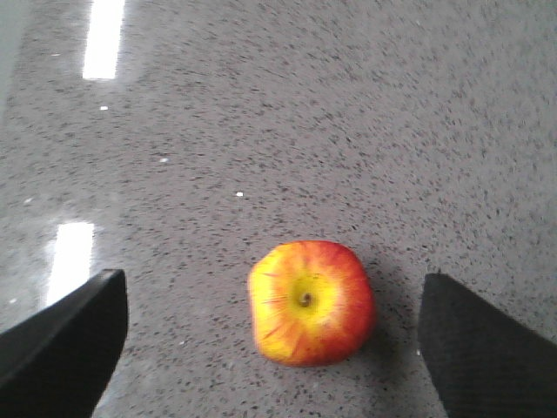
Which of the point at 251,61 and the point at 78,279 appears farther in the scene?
the point at 251,61

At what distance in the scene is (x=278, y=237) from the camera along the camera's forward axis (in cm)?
28.1

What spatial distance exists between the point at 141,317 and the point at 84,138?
0.451 feet

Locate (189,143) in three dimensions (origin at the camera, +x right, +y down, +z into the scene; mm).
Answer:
(-63, -38, 309)

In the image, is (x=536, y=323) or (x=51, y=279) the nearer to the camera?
(x=536, y=323)

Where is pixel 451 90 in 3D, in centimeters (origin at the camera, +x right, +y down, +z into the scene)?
(12.8, -7.8, 31.6)

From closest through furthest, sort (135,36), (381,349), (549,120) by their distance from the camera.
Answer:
(381,349) < (549,120) < (135,36)

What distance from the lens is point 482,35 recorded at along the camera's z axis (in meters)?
0.333

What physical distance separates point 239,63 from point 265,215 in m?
0.126

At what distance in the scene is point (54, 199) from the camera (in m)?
0.298

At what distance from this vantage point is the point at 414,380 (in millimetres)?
249

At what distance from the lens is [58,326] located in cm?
8.4

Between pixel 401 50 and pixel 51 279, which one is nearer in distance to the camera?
pixel 51 279

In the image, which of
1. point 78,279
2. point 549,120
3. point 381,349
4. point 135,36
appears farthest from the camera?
point 135,36

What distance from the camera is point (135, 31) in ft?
1.136

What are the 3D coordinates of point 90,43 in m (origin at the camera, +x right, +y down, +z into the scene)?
(-0.147, -0.121, 0.343)

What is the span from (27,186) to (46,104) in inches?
2.61

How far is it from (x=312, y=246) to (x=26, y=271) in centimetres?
19.2

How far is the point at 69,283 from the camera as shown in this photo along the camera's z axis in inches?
10.91

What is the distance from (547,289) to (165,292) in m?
0.236

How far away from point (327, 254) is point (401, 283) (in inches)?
3.14

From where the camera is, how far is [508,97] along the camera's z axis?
12.30 inches

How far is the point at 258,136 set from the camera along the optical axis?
308 millimetres
